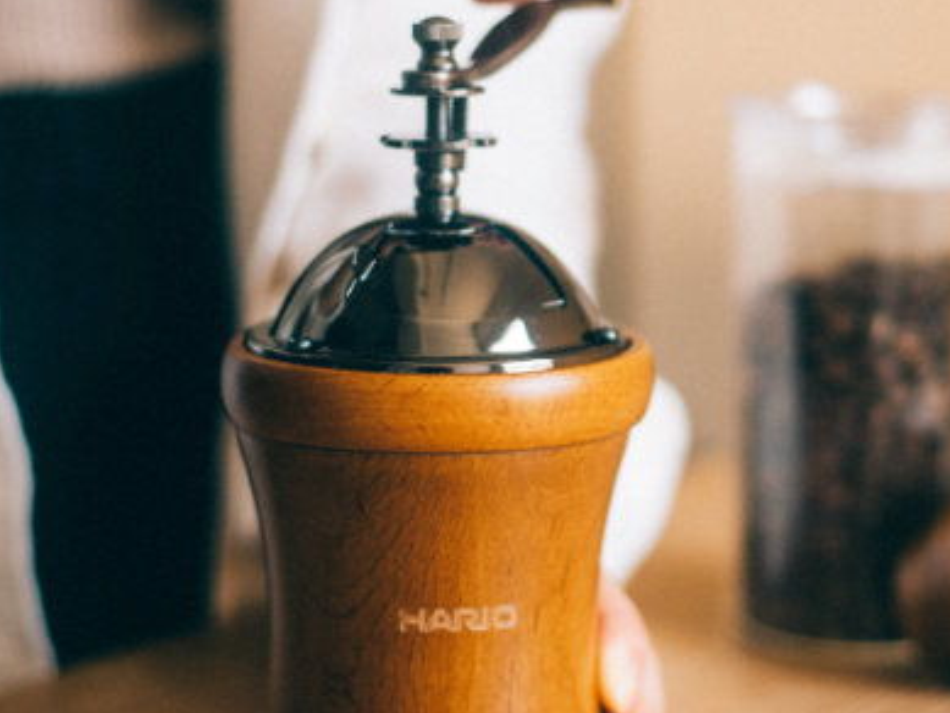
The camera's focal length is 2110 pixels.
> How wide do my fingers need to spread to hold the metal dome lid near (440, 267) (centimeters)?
Maybe 8 centimeters.
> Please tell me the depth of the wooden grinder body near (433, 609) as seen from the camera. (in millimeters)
Roughly 482 millimeters.
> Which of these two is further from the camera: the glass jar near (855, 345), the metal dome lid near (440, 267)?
The glass jar, by depth.
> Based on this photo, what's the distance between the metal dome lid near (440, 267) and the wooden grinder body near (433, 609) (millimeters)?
Around 78 millimeters.
